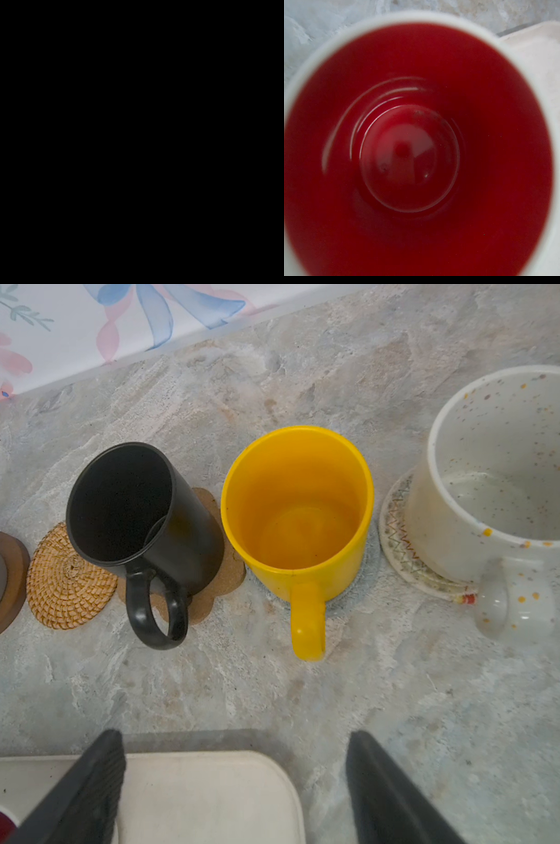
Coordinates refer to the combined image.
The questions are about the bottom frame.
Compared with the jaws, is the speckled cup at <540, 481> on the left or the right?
Right.
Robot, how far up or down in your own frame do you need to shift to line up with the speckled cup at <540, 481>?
Up 1.0 inches.
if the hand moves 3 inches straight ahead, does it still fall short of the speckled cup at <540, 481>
Yes.
